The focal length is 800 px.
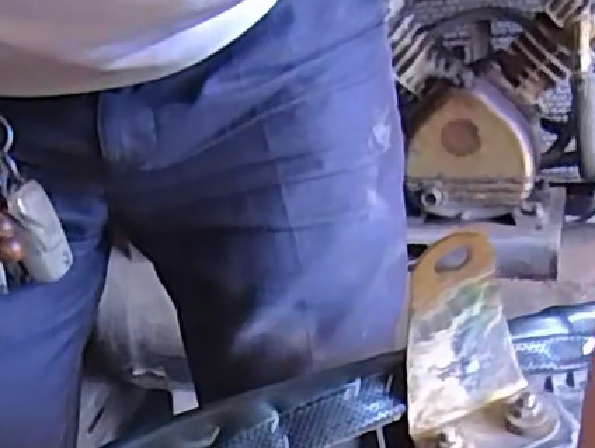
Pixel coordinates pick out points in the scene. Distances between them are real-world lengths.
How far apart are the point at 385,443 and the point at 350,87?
0.777 feet

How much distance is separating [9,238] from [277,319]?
17.5cm

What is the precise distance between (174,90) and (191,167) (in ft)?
0.164

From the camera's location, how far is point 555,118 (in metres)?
1.188

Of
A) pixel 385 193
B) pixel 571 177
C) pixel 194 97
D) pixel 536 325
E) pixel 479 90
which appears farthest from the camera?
pixel 571 177

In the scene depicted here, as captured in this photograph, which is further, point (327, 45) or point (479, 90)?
point (479, 90)

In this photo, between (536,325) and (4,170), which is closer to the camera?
(536,325)

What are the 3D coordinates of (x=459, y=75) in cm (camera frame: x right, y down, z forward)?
(20.1, -18.5, 101.8)

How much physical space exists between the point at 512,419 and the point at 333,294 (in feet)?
0.540

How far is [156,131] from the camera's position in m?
0.484

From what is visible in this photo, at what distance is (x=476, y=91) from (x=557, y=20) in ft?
0.407

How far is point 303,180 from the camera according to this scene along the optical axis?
50.6cm

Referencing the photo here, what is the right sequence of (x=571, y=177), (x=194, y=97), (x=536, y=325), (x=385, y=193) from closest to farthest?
(x=536, y=325), (x=194, y=97), (x=385, y=193), (x=571, y=177)

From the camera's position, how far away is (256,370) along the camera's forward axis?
503 millimetres

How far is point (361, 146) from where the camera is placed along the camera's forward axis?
0.516 m

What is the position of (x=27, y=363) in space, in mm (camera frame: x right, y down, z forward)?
(-185, 95, 534)

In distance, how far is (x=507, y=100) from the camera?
100.1 centimetres

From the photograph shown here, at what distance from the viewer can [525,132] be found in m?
0.999

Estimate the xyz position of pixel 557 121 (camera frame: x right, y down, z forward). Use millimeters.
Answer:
(376, -147, 1188)

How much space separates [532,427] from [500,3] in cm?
91.0

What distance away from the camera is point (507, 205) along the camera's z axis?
1.031 meters

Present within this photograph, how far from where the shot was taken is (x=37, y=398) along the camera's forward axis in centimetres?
53.5
